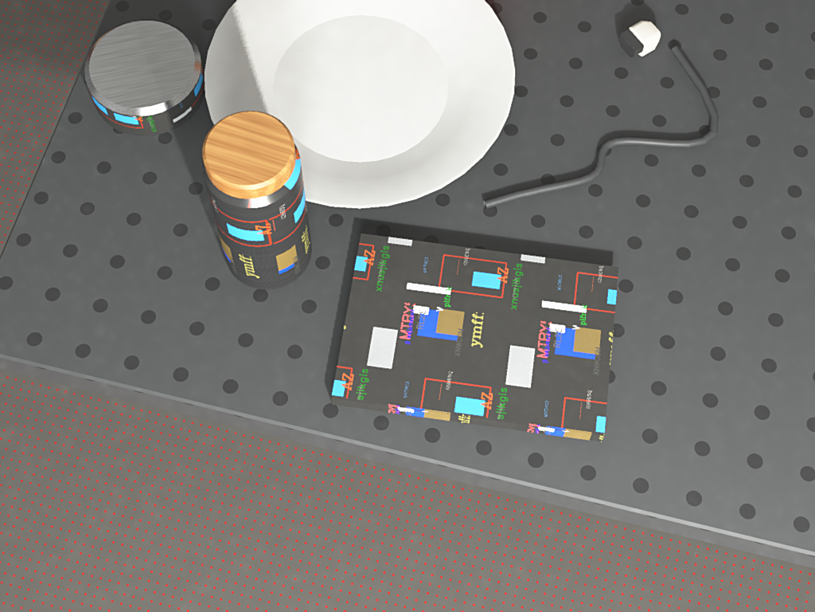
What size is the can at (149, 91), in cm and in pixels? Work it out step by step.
True size ≈ 8.8 cm
Endpoints: (129, 21), (161, 133)
Size in pixels = √((161 − 129)² + (133 − 21)²) = 116 px
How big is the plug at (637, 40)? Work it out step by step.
True size ≈ 2.8 cm
Endpoints: (624, 50), (656, 28)
Size in pixels = √((656 − 624)² + (50 − 28)²) = 39 px
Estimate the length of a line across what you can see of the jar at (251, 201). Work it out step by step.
True size ≈ 5.9 cm
Endpoints: (213, 211), (303, 188)
Size in pixels = √((303 − 213)² + (211 − 188)²) = 93 px
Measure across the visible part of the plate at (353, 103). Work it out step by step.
True size ≈ 22.1 cm
Endpoints: (208, 103), (510, 103)
Size in pixels = 510 − 208 = 302 px
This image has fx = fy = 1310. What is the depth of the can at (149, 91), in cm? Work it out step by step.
Depth = focal length × true size / size in pixels = 1310 × 8.8 / 116 = 99.4 cm
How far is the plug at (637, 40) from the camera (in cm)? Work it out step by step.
Depth = focal length × true size / size in pixels = 1310 × 2.8 / 39 = 94.1 cm
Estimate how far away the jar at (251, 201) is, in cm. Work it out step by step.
Depth = focal length × true size / size in pixels = 1310 × 5.9 / 93 = 83.1 cm
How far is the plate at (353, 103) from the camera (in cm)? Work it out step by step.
Depth = focal length × true size / size in pixels = 1310 × 22.1 / 302 = 95.9 cm
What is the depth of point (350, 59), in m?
0.998
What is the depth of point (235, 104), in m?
0.968
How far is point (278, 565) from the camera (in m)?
1.505
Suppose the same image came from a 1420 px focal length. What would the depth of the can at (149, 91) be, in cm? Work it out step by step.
Depth = focal length × true size / size in pixels = 1420 × 8.8 / 116 = 107.7 cm
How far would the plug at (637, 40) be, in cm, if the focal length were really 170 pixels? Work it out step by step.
Depth = focal length × true size / size in pixels = 170 × 2.8 / 39 = 12.2 cm
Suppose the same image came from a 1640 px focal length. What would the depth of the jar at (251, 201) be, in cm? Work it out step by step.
Depth = focal length × true size / size in pixels = 1640 × 5.9 / 93 = 104.0 cm
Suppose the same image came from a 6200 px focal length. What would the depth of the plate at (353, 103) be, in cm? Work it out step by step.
Depth = focal length × true size / size in pixels = 6200 × 22.1 / 302 = 453.7 cm
